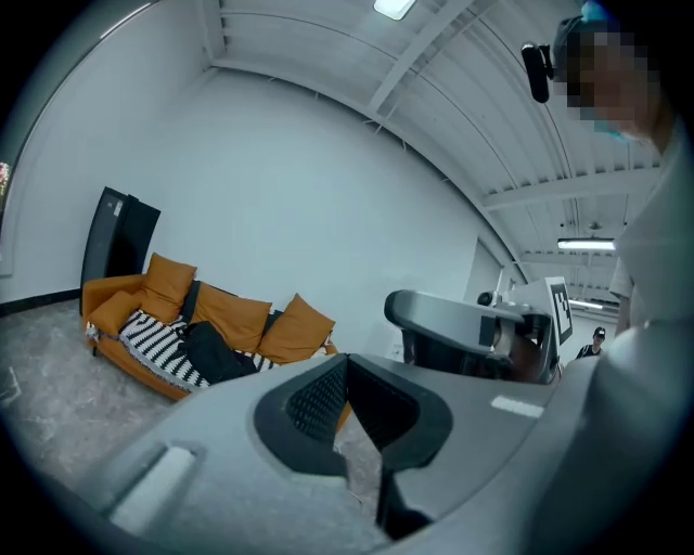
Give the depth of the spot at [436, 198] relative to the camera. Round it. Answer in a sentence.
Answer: It's roughly 6 feet from the lens.
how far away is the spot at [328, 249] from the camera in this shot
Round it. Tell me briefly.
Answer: Estimated at 4 feet.
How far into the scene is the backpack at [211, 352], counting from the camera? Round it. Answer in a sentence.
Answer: It's roughly 2 feet from the lens.
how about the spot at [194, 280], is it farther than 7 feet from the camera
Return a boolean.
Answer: False
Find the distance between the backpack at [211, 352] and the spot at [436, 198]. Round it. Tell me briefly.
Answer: Roughly 8 feet in a straight line.
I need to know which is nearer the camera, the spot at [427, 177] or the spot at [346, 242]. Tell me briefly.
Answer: Closer: the spot at [346, 242]
